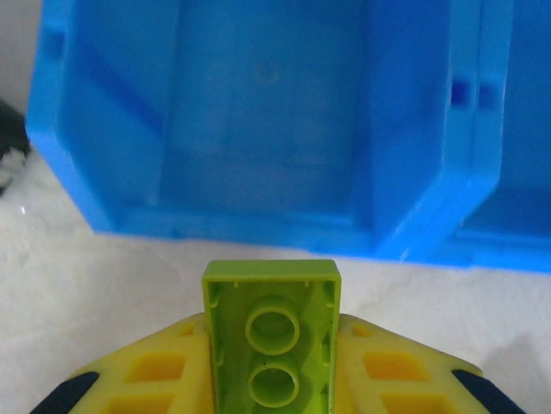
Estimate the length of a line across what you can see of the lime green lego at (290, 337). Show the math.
True span ≈ 2.9 cm
Edges: (210, 337), (336, 337)
Span in the image = 336 − 210 = 126 px
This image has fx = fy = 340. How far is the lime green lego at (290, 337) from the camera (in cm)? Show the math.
Depth = focal length × true span ÷ span in the image = 340 × 2.9 ÷ 126 = 7.8 cm
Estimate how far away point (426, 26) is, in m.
0.139
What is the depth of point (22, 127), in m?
0.194
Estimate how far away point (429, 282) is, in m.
0.228
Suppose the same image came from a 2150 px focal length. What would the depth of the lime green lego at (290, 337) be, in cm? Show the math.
Depth = focal length × true span ÷ span in the image = 2150 × 2.9 ÷ 126 = 49.5 cm
